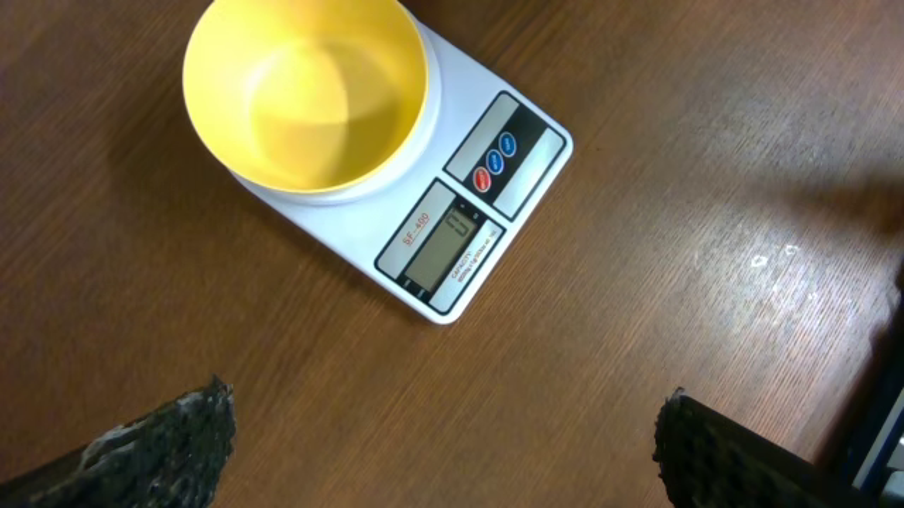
Operator: Is the bowl at pixel (305, 92) at a distance of less than 7 inches from the tips of the gripper fingers?
Robot: no
